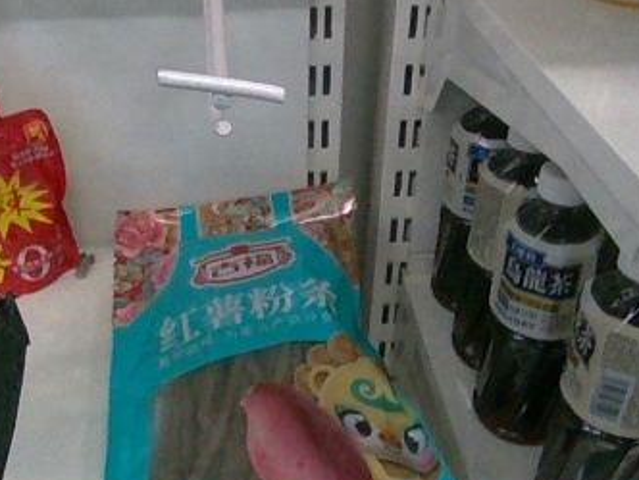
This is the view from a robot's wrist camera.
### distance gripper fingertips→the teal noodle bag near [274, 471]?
The fingertips are 34.0 cm from the teal noodle bag near [274, 471].

